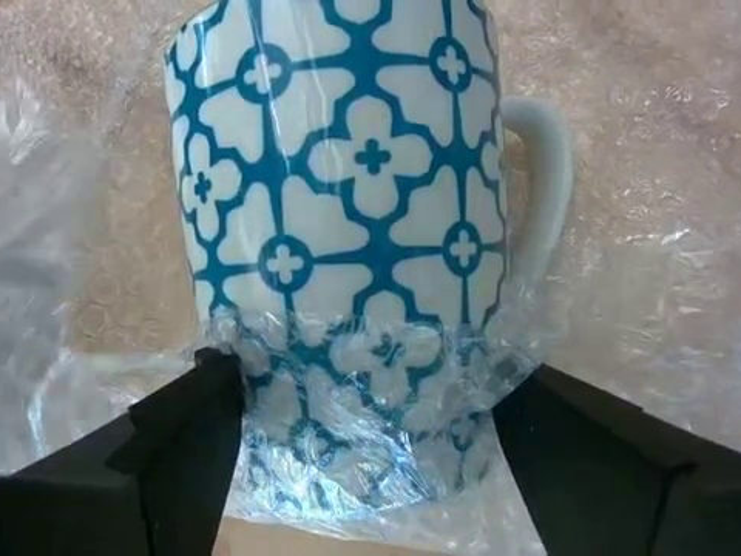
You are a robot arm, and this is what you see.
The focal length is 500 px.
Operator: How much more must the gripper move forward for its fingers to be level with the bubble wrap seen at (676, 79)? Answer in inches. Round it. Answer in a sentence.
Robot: In the gripper's forward direction, the gap from the tips to the bubble wrap seen at (676, 79) measures 2 inches.
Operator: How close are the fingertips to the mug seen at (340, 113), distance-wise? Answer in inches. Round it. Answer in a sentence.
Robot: Measured from the fingertips, the mug is 2 inches away.
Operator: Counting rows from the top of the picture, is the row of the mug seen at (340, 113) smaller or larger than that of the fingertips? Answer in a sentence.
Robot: The row number is smaller for the mug seen at (340, 113).
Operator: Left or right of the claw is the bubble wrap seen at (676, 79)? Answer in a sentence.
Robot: The side of the gripper that the bubble wrap seen at (676, 79) is on is the right.
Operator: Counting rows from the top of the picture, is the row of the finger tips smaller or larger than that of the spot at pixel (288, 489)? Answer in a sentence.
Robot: The row number is smaller for the finger tips.
